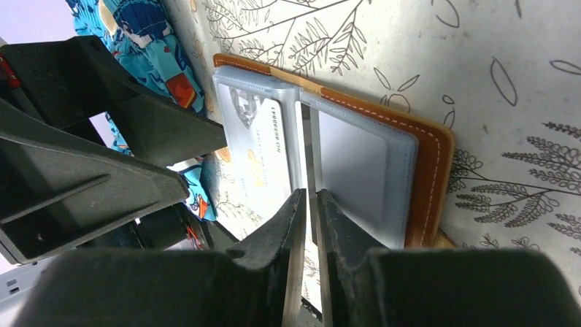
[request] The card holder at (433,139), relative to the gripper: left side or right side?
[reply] Right.
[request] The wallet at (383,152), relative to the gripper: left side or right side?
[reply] Right.
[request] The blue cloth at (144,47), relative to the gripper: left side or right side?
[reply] Left.
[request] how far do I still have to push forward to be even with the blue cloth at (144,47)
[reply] 13.1 centimeters.
